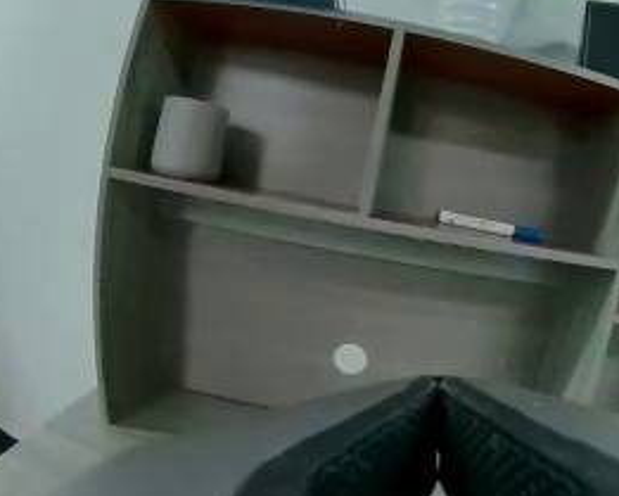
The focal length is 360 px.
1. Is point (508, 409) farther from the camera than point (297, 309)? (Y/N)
N
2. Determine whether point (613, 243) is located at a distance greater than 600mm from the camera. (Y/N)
N
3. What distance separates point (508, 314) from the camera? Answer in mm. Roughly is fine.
around 468mm
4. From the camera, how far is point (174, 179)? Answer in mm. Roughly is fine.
around 417mm
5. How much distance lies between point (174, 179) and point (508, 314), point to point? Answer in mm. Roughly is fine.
around 478mm
